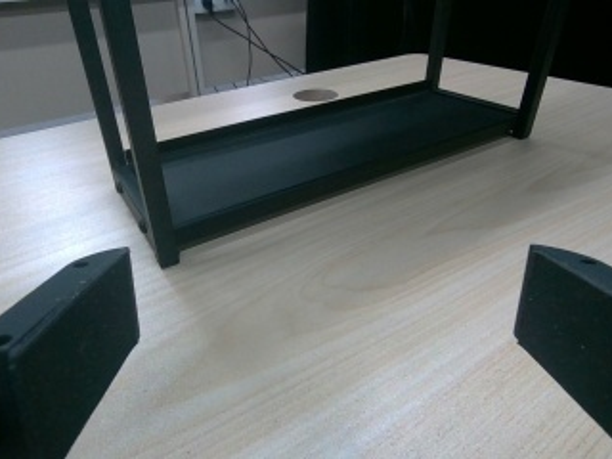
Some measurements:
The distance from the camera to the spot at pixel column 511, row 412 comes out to 14.1 centimetres.
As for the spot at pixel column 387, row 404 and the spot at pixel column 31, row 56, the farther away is the spot at pixel column 31, row 56.
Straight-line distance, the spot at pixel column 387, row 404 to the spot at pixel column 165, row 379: 8.1 centimetres.
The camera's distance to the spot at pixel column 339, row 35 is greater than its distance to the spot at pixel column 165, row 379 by 131.2 centimetres.
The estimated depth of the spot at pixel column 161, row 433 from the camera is 13.4 centimetres.
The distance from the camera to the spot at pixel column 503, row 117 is 33.5 centimetres.
